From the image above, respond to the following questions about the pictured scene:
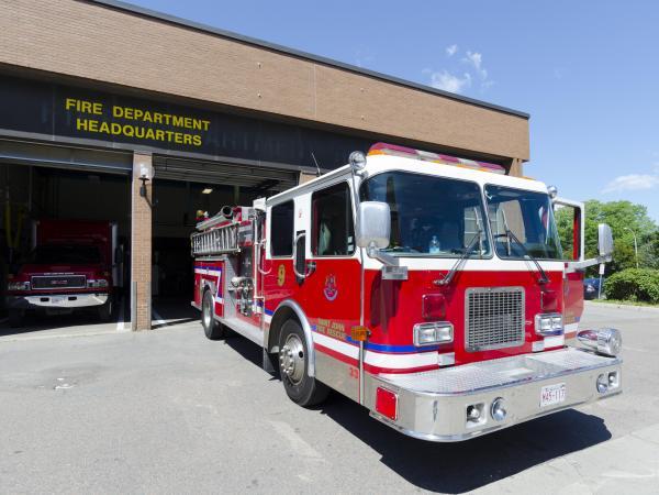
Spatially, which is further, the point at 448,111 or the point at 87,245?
the point at 448,111

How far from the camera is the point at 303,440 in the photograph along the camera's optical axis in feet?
12.6

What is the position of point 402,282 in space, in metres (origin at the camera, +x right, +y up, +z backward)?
(0.54, -0.26, -3.19)

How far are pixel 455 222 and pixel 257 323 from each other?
3.30 metres

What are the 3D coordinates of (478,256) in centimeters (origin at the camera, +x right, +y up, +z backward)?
(125, -8, -360)

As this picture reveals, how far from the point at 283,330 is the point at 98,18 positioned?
8.60m

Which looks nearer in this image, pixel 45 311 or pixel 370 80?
pixel 45 311

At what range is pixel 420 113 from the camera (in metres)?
13.7

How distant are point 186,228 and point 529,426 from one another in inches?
855

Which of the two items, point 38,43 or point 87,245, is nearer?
point 38,43

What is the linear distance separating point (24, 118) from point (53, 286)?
3802 millimetres

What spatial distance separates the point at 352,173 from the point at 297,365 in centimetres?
223

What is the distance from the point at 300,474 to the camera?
3258 mm

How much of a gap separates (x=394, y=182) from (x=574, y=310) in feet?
11.9

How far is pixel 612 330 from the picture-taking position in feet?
12.8

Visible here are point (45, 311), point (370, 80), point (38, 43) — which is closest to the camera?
point (38, 43)

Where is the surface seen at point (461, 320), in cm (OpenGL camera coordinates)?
(106, -59, -344)

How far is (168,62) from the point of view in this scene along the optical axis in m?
9.91

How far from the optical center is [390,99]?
1316 centimetres

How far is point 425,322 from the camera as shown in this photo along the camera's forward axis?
10.7ft

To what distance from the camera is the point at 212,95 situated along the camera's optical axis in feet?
34.0

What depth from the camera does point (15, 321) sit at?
33.1 feet

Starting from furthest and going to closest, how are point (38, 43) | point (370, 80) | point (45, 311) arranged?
point (370, 80)
point (45, 311)
point (38, 43)
